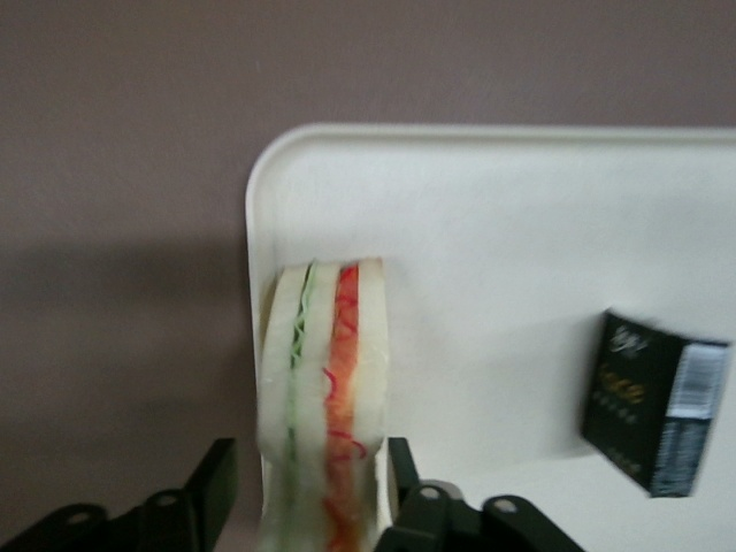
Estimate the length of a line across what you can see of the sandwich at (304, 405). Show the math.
Physical size ≈ 4.4 cm
Opposite edges: (258, 405), (385, 405)
Apparent size = 385 − 258 = 127 px
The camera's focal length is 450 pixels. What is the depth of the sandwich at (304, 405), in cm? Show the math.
Distance from the camera = focal length × physical size ÷ apparent size = 450 × 4.4 ÷ 127 = 15.6 cm
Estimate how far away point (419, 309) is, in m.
0.223
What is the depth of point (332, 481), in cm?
14.9
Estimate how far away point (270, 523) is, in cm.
15.1
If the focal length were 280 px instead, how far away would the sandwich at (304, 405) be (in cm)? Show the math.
Distance from the camera = focal length × physical size ÷ apparent size = 280 × 4.4 ÷ 127 = 9.7 cm
